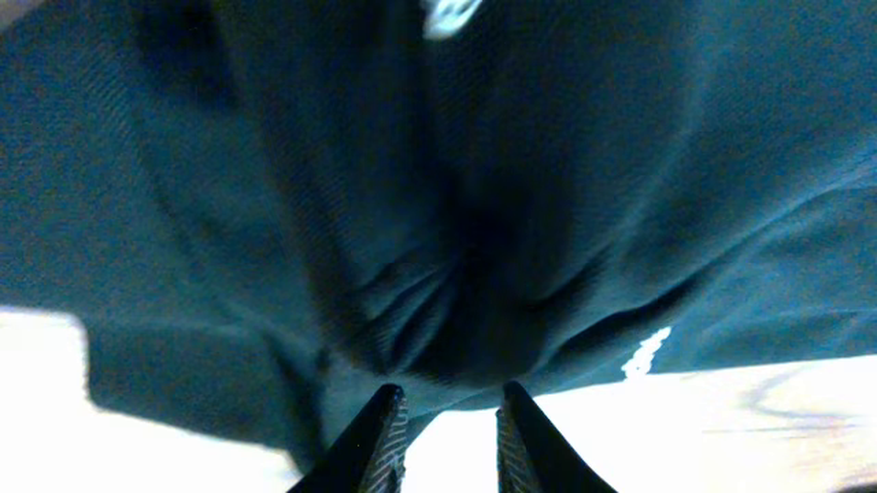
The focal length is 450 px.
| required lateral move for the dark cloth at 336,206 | Left. |
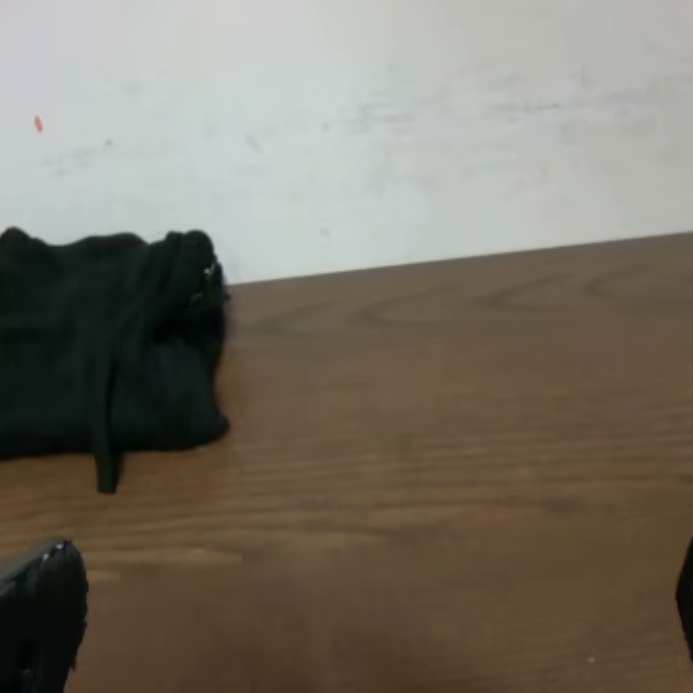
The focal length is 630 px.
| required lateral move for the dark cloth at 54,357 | Left. |
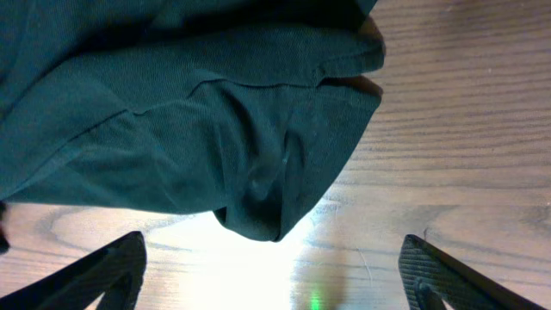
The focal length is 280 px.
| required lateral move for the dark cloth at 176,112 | Left. |
